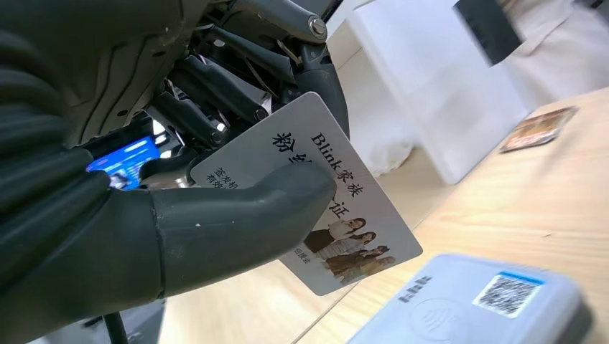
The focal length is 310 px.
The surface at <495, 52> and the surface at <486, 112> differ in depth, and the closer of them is the surface at <495, 52>.
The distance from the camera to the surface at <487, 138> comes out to 0.381 m.
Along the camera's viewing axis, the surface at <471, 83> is 0.385 m out.
